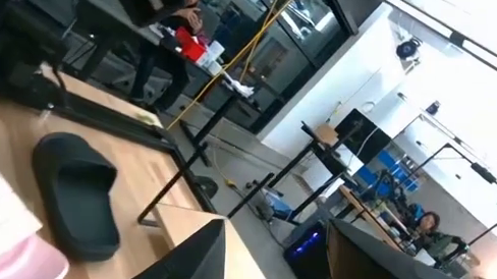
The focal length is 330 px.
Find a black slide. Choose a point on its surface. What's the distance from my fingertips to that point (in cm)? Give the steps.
Where the fingertips would meet: pixel (282, 232), depth ≈ 10.9 cm
Black slide: pixel (74, 171), depth ≈ 45.4 cm
Ahead = object depth - fingertip depth = 45.4 - 10.9 = 34.5 cm
Right of the fingertips ≈ -25.3 cm
Down from the fingertips ≈ -2.4 cm
Distance = √(ahead² + right² + down²) = √(34.5² + (-25.3)² + (-2.4)²) = 42.8 cm
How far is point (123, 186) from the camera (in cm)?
58.2
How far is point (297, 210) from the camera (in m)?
3.723
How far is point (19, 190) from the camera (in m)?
0.413
